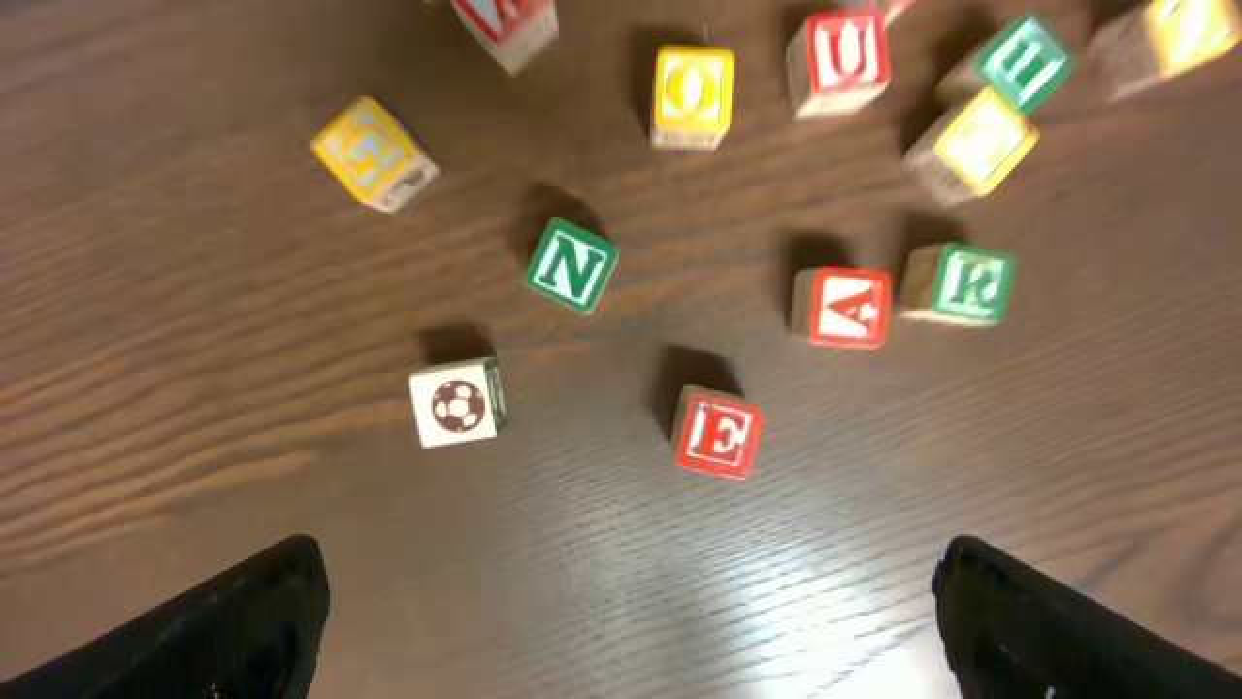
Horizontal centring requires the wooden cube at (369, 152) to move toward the right.
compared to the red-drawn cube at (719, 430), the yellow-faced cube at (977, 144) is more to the right in this shot.
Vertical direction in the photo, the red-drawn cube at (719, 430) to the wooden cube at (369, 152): up.
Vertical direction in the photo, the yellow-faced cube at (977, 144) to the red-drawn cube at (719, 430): down.
